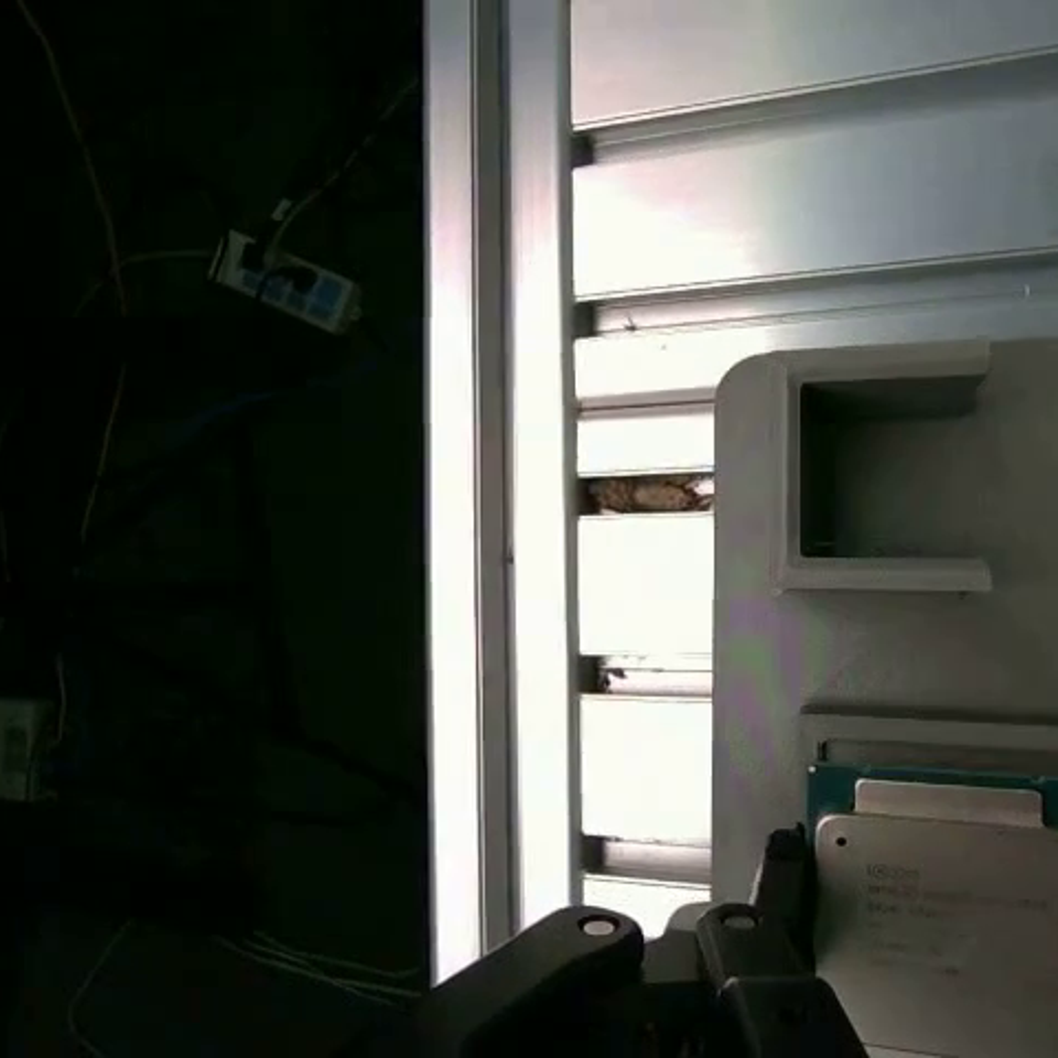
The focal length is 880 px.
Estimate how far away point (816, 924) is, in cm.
15.4
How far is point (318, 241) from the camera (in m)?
1.093
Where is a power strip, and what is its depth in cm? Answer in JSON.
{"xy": [331, 298], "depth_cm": 108.3}
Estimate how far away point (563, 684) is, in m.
0.186
